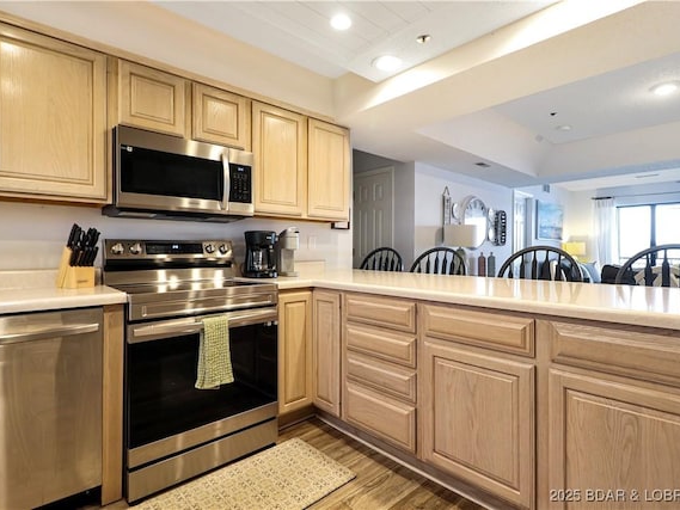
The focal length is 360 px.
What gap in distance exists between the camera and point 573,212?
28.5 ft

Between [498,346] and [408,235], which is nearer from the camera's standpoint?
[498,346]

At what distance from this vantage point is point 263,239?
2404 mm

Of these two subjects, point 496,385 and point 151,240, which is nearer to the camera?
point 496,385

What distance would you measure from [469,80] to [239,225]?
5.76ft

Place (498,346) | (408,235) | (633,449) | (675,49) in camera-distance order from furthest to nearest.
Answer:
(408,235), (675,49), (498,346), (633,449)

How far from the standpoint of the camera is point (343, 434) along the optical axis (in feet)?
7.06

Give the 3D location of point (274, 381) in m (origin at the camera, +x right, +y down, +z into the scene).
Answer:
(-0.37, 0.72, 2.07)

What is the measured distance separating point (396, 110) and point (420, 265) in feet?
7.38

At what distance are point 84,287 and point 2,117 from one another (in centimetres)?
81

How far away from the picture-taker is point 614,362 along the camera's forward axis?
113 cm

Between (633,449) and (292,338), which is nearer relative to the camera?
(633,449)

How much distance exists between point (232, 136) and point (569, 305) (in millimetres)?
2027

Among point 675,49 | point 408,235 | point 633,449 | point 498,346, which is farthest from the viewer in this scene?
point 408,235

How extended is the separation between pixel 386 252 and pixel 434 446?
284cm

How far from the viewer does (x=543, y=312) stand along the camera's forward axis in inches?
50.3

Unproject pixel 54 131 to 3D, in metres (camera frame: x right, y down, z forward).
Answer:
(-1.34, -0.58, 1.71)

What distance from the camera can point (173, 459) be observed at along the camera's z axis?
167 cm

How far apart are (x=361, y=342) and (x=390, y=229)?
103 inches

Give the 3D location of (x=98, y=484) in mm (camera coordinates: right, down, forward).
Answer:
(-1003, 953, 1509)

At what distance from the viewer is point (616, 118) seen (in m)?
3.94

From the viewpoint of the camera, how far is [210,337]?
1.74m

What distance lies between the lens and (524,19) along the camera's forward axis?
180 cm
